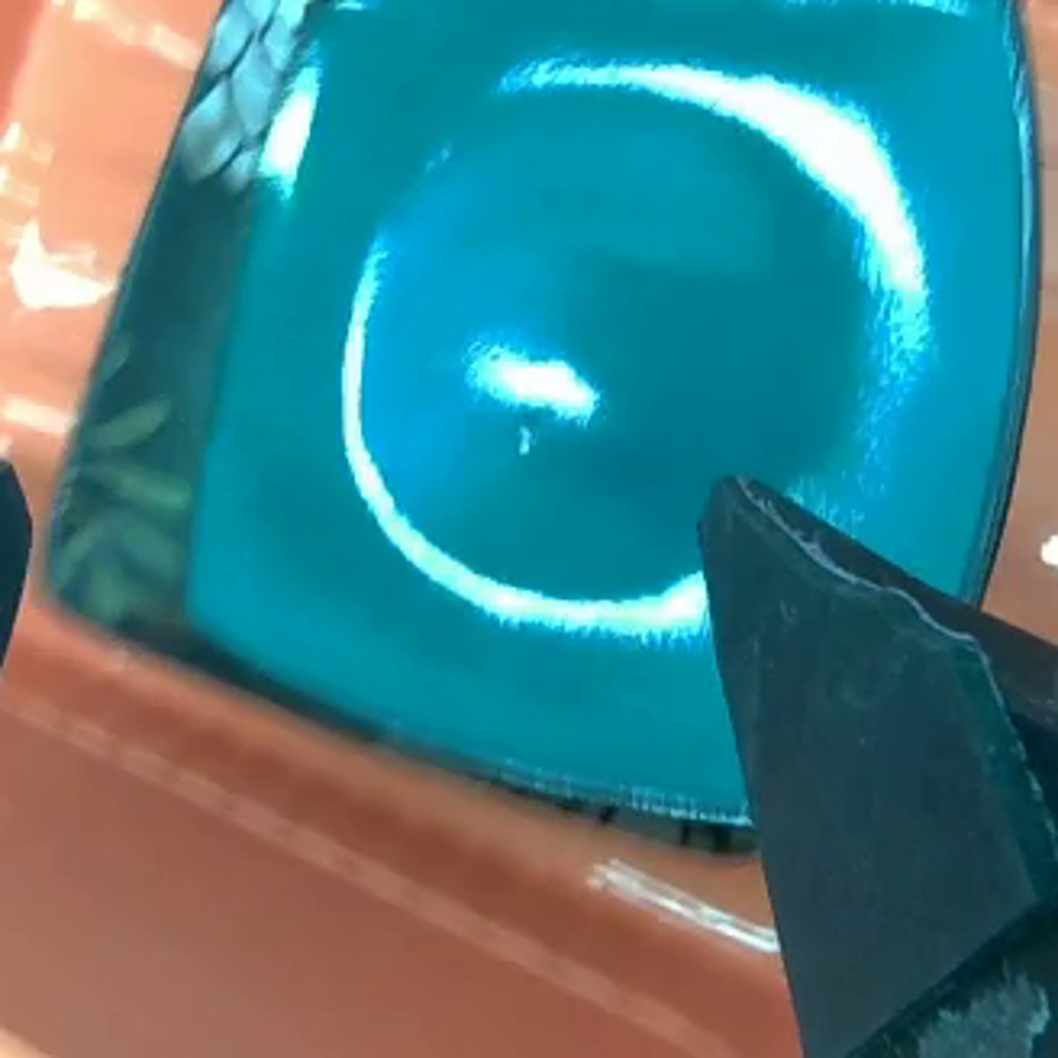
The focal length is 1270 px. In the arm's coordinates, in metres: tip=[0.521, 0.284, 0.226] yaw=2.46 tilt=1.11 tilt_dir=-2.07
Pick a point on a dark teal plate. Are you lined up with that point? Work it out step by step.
Dark teal plate: at (524, 246)
Spot straight below the gripper: (587, 549)
Error right in the image ≈ -0.012 m
Error up in the image ≈ 0.066 m
Image right, in the arm's axes = (cos(yaw), sin(yaw)) = (cos(2.46), sin(2.46)) = (-0.777, 0.630)
Image up, in the arm's axes = (-sin(yaw), cos(yaw)) = (-0.630, -0.777)
Move = error right * image right + error up * image up = -0.012 * (-0.777, 0.630) + 0.066 * (-0.630, -0.777) = (-0.032, -0.059) m
Target = tip + move = (0.521, 0.284) + (-0.032, -0.059) = (0.489, 0.225) m
Length of the move = sqrt((-0.032)^2 + (-0.059)^2) = 0.067 m
Lined up (within 0.02 m)? 0.067 >= 0.02, so no
